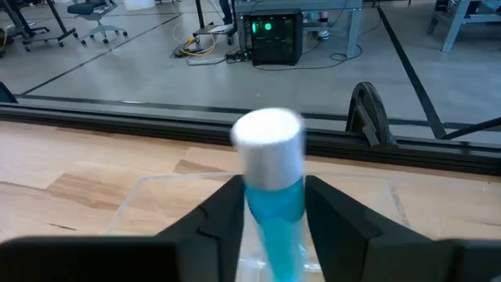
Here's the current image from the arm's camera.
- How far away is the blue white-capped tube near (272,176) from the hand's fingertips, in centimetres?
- 2.1 centimetres
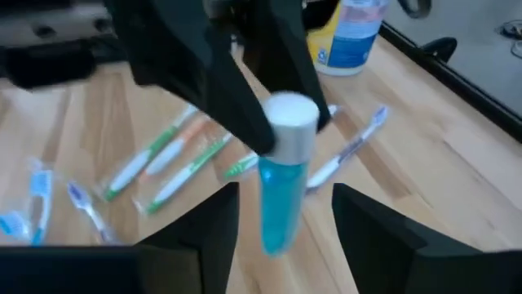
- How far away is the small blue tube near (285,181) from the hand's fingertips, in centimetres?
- 0.5 centimetres
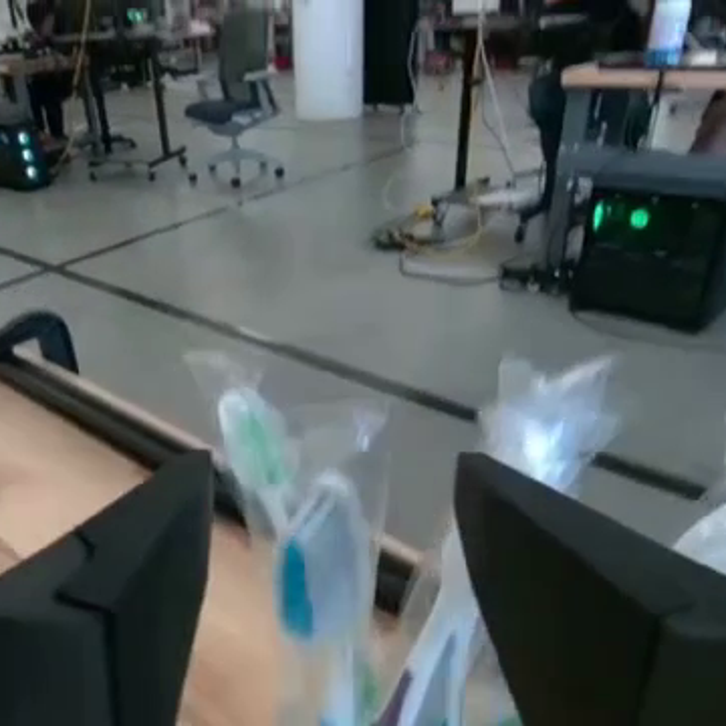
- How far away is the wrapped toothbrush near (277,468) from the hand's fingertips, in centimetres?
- 7.7 centimetres
